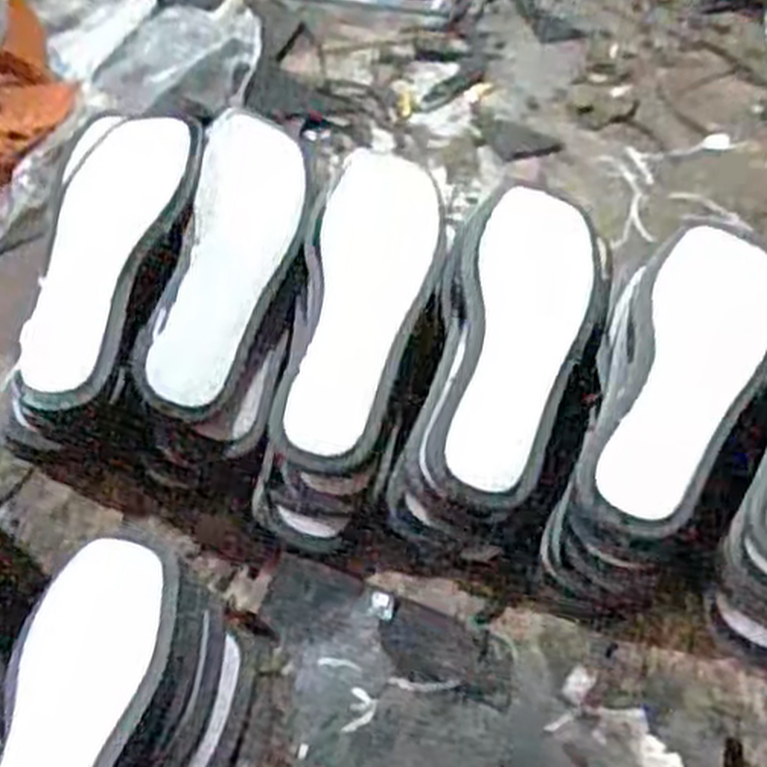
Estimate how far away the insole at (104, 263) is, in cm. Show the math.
Edges: (157, 116), (33, 407)
True size ≈ 19.8 cm
Size in the image = √((157 - 33)² + (407 - 116)²) = 316 px
Focal length ≈ 990 px
Distance from the camera = focal length × true size / size in the image = 990 × 19.8 / 316 = 62.0 cm
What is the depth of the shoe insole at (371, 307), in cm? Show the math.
Edges: (400, 156), (313, 456)
True size ≈ 20.1 cm
Size in the image = √((400 - 313)² + (456 - 156)²) = 312 px
Distance from the camera = focal length × true size / size in the image = 990 × 20.1 / 312 = 63.8 cm
